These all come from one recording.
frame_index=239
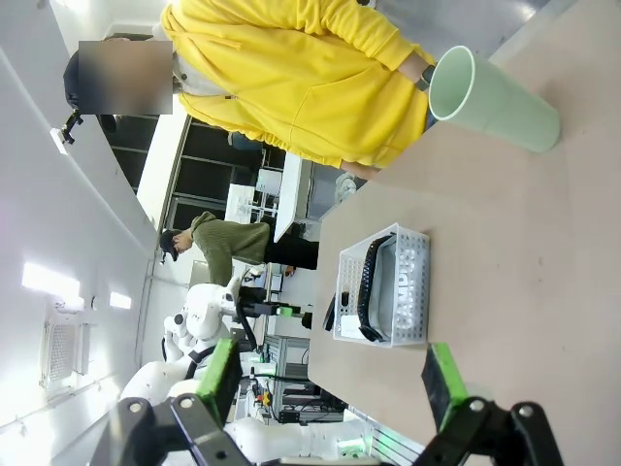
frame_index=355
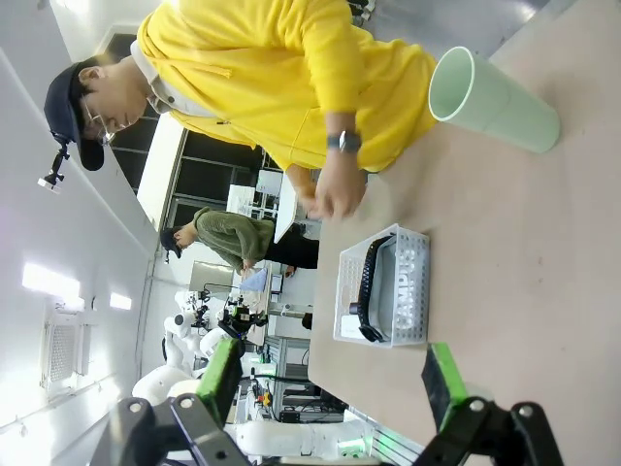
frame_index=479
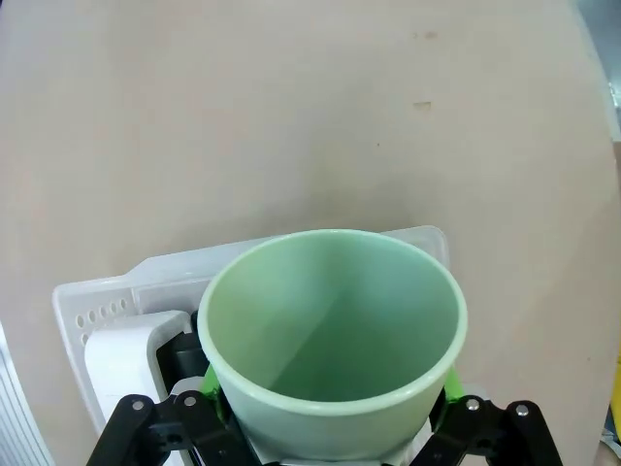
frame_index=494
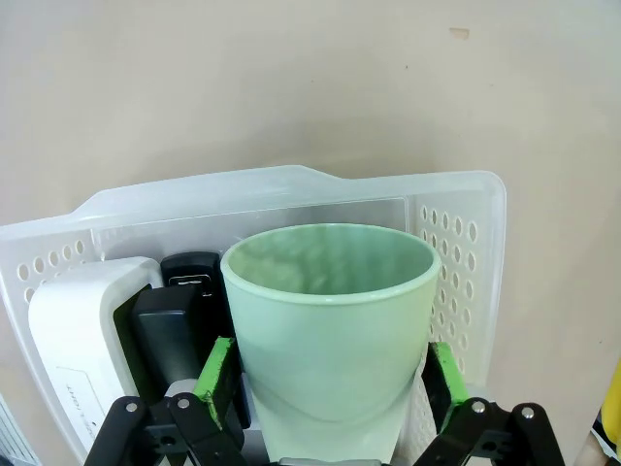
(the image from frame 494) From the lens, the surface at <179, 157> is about 18.2 centimetres away.
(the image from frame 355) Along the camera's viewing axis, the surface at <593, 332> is 24.0 centimetres out.
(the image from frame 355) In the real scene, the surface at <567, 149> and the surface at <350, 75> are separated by 34.3 centimetres, point to point.
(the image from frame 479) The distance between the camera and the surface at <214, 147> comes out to 23.7 centimetres.
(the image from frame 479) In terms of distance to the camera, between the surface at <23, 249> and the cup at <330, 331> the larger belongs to the surface at <23, 249>.
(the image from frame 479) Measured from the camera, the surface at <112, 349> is 16.2 centimetres away.
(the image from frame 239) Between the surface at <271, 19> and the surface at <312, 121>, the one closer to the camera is the surface at <271, 19>.
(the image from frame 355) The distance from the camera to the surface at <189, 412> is 8.6 centimetres.
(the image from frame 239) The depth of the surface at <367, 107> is 70.3 centimetres.
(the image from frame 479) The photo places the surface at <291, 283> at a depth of 12.2 centimetres.
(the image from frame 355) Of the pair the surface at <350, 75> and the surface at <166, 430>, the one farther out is the surface at <350, 75>.
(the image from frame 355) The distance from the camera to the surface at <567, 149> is 29.1 centimetres.
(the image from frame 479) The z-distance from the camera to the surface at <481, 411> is 8.5 centimetres.
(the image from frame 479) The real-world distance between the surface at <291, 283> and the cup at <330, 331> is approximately 2.5 centimetres.
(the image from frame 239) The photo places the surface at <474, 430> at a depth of 8.0 centimetres.
